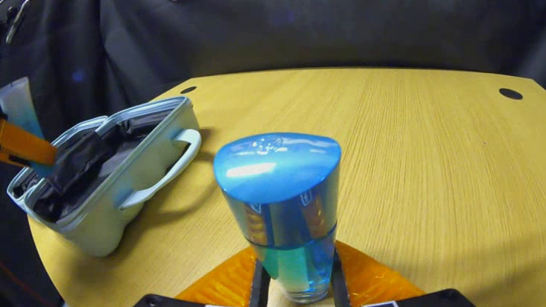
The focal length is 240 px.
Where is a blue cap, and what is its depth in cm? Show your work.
Position in the image: (276, 167)
Opposite edges: (222, 190), (337, 190)
Apparent size = 337 − 222 = 115 px
Real size ≈ 3.5 cm
Distance from the camera = focal length × real size ÷ apparent size = 240 × 3.5 ÷ 115 = 7.3 cm
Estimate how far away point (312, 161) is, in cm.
7.2
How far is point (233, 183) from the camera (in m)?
0.069
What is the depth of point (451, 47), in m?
0.467
